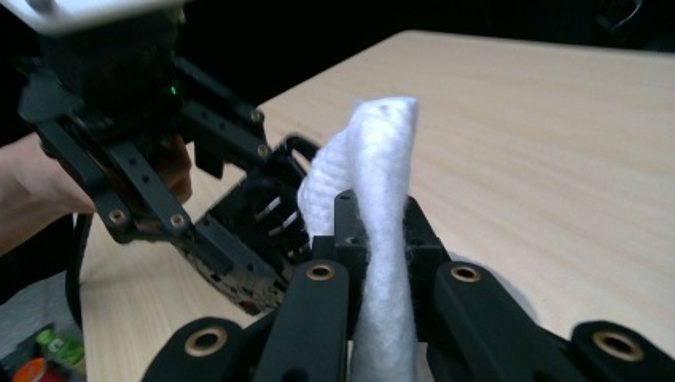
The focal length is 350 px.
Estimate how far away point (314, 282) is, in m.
0.066
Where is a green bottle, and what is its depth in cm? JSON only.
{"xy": [62, 347], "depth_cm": 92.7}
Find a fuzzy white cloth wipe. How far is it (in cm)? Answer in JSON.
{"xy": [362, 161], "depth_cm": 9.2}
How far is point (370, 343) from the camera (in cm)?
7.2
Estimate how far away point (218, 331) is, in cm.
5.6
